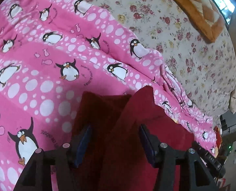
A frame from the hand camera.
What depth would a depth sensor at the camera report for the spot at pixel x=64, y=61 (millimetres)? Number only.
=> 161
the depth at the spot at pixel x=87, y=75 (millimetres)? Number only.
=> 174
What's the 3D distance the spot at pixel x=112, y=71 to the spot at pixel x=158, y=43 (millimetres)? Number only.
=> 163
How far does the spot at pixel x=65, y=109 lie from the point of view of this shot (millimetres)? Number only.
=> 120
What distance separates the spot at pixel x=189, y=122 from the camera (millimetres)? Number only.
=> 358
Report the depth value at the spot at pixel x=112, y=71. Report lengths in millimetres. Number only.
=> 235
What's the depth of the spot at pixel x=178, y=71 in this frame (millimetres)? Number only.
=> 284
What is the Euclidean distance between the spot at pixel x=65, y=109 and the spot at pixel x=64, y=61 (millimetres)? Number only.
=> 97
